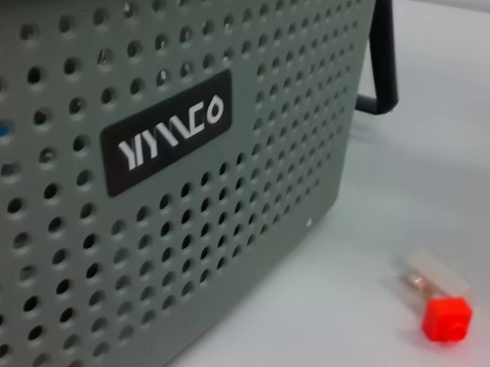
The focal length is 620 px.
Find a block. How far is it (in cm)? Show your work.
Location: (447, 319)
Edges: (447, 298), (447, 341)
Size in the image = 341 − 298 = 43 px
True size ≈ 1.8 cm
Depth = focal length × true size ÷ size in the image = 620 × 1.8 ÷ 43 = 26.0 cm
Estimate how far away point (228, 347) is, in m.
0.26
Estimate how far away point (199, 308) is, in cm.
23.7
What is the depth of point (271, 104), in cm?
23.2
